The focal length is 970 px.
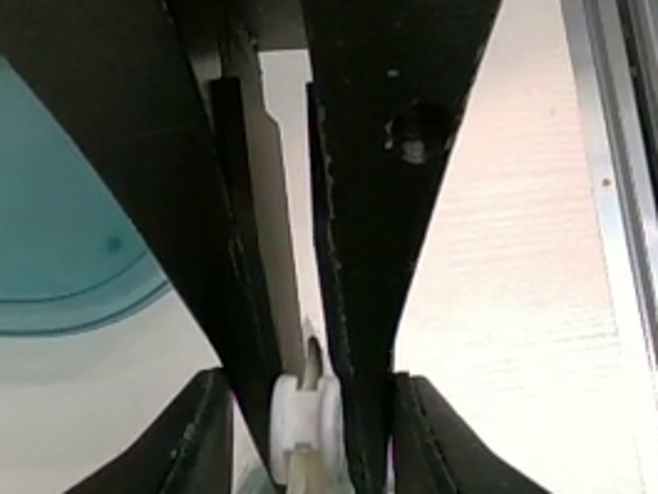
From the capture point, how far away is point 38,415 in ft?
1.478

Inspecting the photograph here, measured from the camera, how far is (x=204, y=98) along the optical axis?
0.109 m

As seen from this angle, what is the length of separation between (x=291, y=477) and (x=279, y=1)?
0.227ft

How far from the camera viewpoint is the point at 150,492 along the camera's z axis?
9.6 centimetres

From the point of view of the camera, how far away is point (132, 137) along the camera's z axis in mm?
111

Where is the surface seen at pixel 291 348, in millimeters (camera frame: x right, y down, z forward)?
(-6, 16, 150)

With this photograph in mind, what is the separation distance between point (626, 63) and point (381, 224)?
16.56 inches

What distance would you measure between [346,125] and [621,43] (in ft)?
1.428

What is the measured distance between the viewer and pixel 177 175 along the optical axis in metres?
0.116

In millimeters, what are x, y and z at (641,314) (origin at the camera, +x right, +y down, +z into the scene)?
(151, 33, 466)

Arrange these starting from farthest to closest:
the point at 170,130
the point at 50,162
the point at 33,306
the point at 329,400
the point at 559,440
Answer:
the point at 50,162, the point at 559,440, the point at 33,306, the point at 329,400, the point at 170,130

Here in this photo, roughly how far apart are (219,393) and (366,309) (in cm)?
2.4

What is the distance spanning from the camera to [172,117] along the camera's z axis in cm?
10.8

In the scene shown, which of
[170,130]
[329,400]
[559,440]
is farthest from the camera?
[559,440]

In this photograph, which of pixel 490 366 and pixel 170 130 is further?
pixel 490 366

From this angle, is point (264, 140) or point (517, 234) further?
point (517, 234)

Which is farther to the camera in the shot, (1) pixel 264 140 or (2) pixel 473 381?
(2) pixel 473 381

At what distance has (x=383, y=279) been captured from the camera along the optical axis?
130 millimetres

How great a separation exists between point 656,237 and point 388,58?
0.409 metres

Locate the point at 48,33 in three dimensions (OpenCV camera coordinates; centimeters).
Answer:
(-2.7, -2.1, 9.5)

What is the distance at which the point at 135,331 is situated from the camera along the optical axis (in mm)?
461

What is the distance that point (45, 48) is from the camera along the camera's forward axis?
0.319ft

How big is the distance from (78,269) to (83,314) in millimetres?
89
